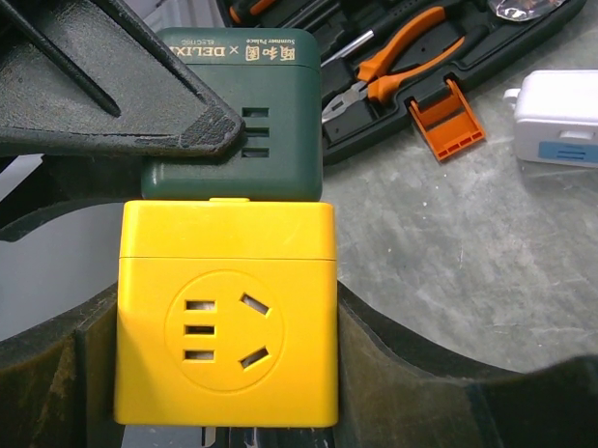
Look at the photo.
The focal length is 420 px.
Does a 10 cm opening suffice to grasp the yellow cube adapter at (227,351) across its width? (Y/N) Y
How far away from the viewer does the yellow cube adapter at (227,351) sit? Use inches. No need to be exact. 4 in
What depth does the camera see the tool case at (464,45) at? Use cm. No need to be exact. 30 cm
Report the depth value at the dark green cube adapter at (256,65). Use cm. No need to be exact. 13 cm
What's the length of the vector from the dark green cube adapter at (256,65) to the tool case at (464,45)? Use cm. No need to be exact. 25 cm
